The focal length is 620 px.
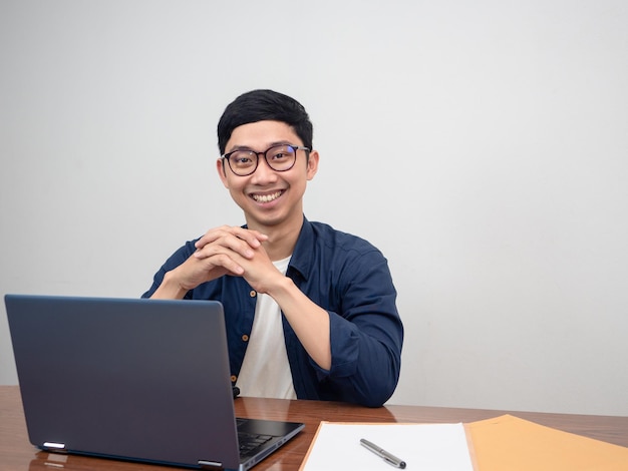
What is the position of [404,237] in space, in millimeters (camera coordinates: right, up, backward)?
(333, -6, -2279)

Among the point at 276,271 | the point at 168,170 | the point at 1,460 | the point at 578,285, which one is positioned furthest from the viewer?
the point at 168,170

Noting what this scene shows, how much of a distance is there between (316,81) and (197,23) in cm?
58

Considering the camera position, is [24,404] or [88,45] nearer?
[24,404]

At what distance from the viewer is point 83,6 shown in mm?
2711

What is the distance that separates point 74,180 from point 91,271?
406 mm

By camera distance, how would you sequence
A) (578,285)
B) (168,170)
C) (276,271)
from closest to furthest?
(276,271)
(578,285)
(168,170)

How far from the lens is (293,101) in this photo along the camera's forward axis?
1.64 metres

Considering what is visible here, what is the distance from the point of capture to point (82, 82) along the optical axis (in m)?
2.72

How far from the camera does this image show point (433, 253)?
7.39 ft

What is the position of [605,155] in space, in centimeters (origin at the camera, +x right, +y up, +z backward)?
(97, 26, -206)

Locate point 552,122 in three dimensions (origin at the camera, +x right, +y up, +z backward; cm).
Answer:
(81, 38, -210)

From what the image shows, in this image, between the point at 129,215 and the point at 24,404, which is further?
the point at 129,215

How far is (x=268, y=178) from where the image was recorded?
1548 mm

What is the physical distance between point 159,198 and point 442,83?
49.1 inches

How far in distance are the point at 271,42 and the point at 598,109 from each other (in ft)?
3.99

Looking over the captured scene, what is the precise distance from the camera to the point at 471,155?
2.19 meters

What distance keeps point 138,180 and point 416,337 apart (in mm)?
1326

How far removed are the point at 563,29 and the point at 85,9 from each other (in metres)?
1.96

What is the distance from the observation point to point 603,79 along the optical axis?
2051mm

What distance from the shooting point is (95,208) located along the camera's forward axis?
272cm

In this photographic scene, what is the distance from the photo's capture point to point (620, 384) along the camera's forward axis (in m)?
2.11

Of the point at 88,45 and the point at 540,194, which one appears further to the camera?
the point at 88,45
